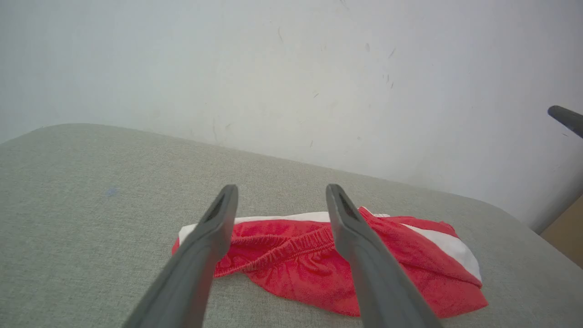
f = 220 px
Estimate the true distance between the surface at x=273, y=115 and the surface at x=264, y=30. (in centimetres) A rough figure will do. 19 centimetres
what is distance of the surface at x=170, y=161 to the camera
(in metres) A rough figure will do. 0.35 metres
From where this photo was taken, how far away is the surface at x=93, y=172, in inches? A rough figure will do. 11 inches
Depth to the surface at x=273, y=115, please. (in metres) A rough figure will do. 0.58 metres
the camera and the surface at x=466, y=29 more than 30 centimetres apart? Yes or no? Yes
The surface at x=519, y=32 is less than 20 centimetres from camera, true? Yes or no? No
